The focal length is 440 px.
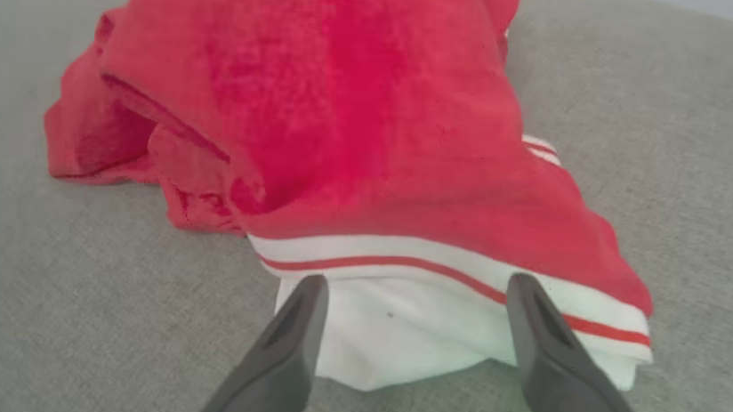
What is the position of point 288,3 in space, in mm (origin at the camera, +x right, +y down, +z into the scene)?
(-22, -58, 130)

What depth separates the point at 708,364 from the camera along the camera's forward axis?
0.133m

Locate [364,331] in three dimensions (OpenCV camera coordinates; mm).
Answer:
(0, 41, 143)

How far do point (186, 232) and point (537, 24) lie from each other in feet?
0.724

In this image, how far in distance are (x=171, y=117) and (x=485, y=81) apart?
3.92 inches

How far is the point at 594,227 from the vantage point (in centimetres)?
11.7

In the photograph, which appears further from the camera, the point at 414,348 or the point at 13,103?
the point at 13,103

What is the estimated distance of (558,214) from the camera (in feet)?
0.371

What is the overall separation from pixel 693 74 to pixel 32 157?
344 millimetres

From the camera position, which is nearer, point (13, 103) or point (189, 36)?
point (189, 36)

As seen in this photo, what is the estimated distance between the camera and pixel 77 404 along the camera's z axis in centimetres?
16.3

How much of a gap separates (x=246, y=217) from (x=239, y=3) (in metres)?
0.062

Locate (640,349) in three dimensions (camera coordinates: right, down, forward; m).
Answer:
(0.076, 0.040, 0.114)

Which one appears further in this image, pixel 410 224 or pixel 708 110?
pixel 708 110

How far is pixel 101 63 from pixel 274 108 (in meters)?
0.054

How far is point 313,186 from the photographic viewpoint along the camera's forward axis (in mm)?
124

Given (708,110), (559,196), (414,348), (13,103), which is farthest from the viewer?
(13,103)

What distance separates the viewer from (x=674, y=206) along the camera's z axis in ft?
0.548

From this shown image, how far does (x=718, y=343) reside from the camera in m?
0.136

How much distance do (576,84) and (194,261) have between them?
0.648 feet

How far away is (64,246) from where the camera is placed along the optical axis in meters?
0.201

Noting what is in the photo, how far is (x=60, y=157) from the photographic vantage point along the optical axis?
8.33 inches

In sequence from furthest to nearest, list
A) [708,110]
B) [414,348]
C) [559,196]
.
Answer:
[708,110] > [414,348] > [559,196]
